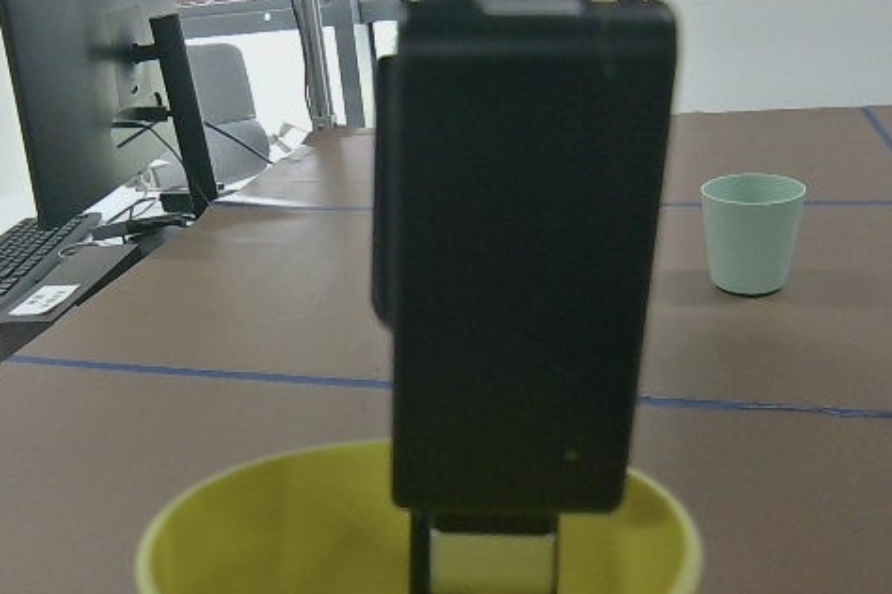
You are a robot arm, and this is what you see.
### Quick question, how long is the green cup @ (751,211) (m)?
0.104 meters

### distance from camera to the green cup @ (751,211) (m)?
0.685 meters

